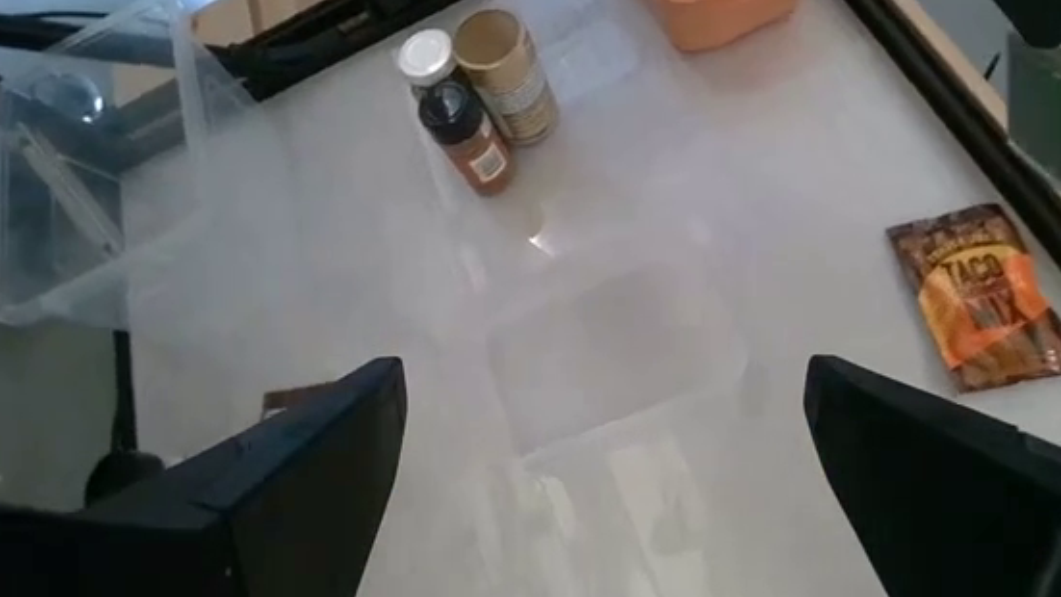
Input: For the barcoded jar seen at <453, 116>, is its width over 90 mm? Answer yes or no.
Output: no
Input: What is the depth value of the barcoded jar seen at <453, 116>?
Output: It's roughly 462 mm from the lens.
